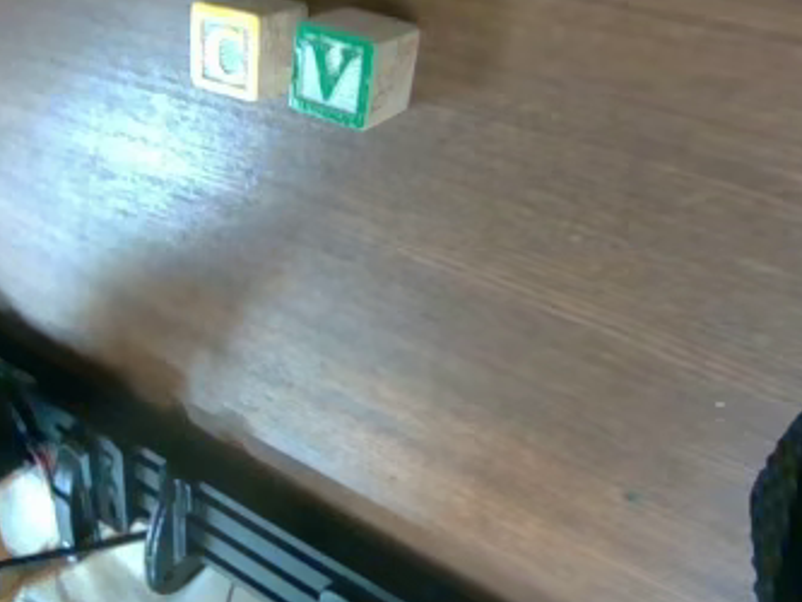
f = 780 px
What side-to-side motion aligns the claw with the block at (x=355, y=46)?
For the fingers to line up with the block at (x=355, y=46), the hand should shift 1.2 cm right.
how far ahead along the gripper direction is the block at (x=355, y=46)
Depth-wise, along the approach, the block at (x=355, y=46) lies in front of the fingers by 16.9 cm.
